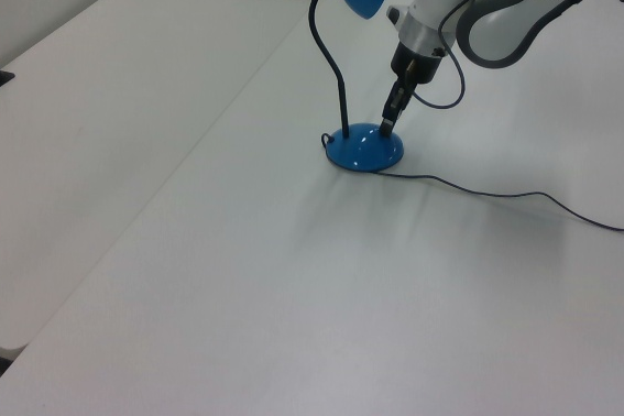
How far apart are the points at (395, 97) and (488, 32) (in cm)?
22.5
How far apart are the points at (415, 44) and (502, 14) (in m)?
0.173
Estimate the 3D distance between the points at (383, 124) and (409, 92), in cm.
8.2
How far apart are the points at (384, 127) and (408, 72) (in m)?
0.128
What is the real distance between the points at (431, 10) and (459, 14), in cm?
4.3
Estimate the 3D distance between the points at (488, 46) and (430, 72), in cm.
17.0
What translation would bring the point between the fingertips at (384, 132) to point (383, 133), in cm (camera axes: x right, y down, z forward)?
-0.3, 0.2, -1.3
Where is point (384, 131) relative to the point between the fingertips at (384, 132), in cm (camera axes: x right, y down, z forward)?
-0.2, -0.1, -1.7
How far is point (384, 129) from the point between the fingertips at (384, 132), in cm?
1.9
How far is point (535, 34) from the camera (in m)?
0.891
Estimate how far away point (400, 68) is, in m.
1.071
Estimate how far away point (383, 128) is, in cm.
115.9
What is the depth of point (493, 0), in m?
0.892
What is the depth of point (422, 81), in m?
1.073
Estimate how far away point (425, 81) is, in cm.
107.6
